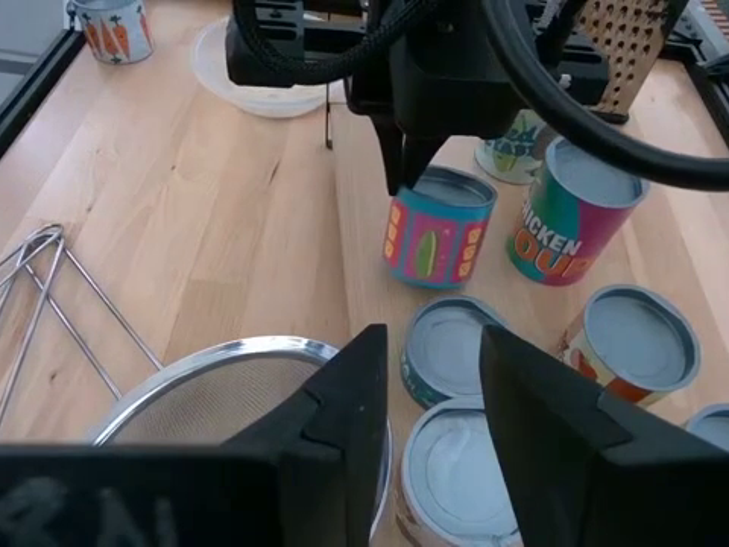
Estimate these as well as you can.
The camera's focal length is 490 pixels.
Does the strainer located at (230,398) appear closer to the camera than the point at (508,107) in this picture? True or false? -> false
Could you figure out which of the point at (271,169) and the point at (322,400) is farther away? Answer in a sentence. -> Out of the point at (271,169) and the point at (322,400), the one further from the camera is the point at (271,169).
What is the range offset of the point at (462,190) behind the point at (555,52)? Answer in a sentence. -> The point at (462,190) is farther from the camera than the point at (555,52) by 12.9 centimeters.
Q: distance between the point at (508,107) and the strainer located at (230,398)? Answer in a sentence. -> distance from the point at (508,107) to the strainer located at (230,398) is roughly 23.1 centimeters
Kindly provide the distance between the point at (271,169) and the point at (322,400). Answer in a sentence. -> distance from the point at (271,169) to the point at (322,400) is roughly 40.8 centimeters
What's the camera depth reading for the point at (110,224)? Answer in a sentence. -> The point at (110,224) is at a depth of 40.5 centimeters.
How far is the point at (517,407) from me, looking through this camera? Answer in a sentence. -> The distance from the camera to the point at (517,407) is 8.2 centimeters.
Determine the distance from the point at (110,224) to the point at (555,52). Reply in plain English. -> Straight-line distance, the point at (110,224) to the point at (555,52): 35.4 centimeters.
